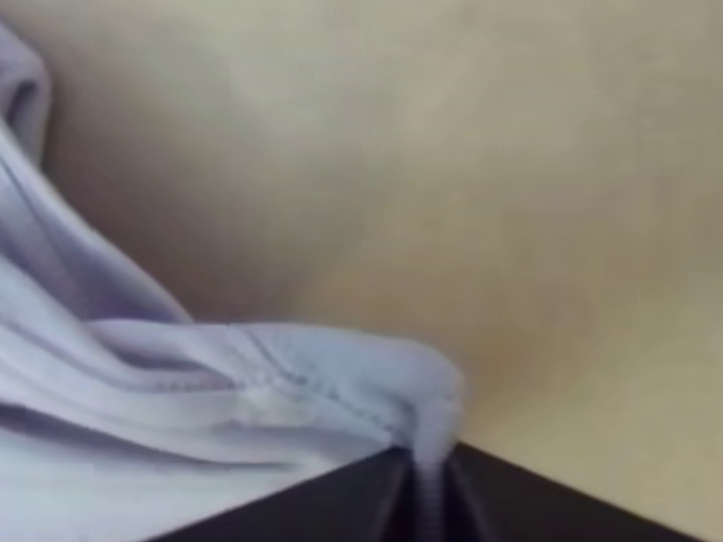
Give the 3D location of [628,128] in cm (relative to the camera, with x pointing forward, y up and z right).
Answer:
(13.7, 2.9, 5.3)

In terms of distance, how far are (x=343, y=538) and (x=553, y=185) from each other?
3.75 inches

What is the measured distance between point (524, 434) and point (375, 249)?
0.161 feet

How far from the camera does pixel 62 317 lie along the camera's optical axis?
11.8cm

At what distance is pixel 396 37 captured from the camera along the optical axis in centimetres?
13.7

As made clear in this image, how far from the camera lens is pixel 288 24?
0.453 feet

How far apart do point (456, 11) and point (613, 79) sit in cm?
3.4

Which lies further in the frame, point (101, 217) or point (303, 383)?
point (101, 217)

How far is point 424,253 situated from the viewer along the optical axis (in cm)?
14.2

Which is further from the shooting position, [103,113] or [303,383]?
[103,113]

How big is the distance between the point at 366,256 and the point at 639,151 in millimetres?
58

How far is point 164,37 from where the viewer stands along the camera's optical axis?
140 millimetres

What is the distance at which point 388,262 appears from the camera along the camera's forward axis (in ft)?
0.469

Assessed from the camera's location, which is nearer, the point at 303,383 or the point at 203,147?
the point at 303,383

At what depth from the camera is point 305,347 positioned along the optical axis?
0.119 m

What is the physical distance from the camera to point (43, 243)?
5.07 inches

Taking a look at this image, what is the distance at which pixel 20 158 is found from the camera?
4.97 inches

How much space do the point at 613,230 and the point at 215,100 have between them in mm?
83

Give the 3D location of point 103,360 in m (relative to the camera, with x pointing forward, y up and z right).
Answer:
(0.117, -0.015, -0.044)

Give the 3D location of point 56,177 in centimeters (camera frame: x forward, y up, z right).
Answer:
(14.4, 1.9, -6.5)

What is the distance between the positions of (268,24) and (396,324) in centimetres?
6.5
